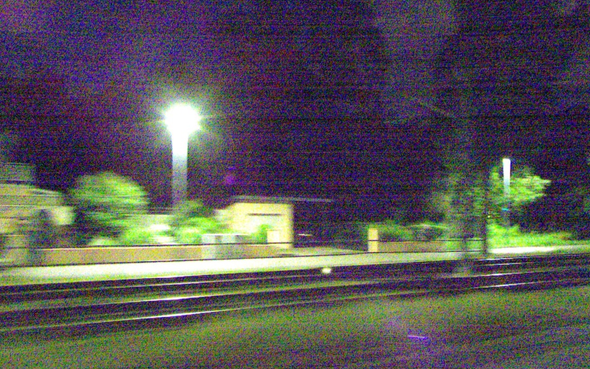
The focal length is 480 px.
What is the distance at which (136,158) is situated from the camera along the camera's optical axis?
49.0m

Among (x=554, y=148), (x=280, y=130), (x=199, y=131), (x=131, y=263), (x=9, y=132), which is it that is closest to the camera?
(x=131, y=263)

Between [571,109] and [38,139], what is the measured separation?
46.0m

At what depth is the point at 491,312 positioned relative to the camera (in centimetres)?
677

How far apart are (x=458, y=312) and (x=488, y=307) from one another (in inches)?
26.2

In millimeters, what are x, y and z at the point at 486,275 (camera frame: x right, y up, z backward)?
(5117, -2328, -12782)

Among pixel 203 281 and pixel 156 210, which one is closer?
pixel 203 281

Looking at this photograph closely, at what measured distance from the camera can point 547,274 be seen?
45.2ft

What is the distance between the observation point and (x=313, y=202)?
32751 millimetres

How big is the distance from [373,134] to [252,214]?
14091 millimetres

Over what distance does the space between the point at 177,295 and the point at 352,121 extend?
32344mm

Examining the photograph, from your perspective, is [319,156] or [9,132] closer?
[9,132]

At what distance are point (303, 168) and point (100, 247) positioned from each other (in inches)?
893

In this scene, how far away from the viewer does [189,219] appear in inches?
1034

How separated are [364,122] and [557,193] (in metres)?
19.2

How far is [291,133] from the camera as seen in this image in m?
37.0

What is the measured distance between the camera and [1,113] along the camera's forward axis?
2457cm

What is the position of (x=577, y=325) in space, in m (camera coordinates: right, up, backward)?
(3.89, -1.87, -6.59)

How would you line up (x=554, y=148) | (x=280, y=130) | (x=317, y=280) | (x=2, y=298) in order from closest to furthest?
(x=2, y=298) < (x=317, y=280) < (x=280, y=130) < (x=554, y=148)

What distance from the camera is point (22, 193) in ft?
81.7

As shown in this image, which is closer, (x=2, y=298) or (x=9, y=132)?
(x=2, y=298)

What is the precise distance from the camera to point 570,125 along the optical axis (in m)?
41.0

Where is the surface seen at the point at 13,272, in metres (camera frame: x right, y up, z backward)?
(-7.33, -2.20, -12.23)
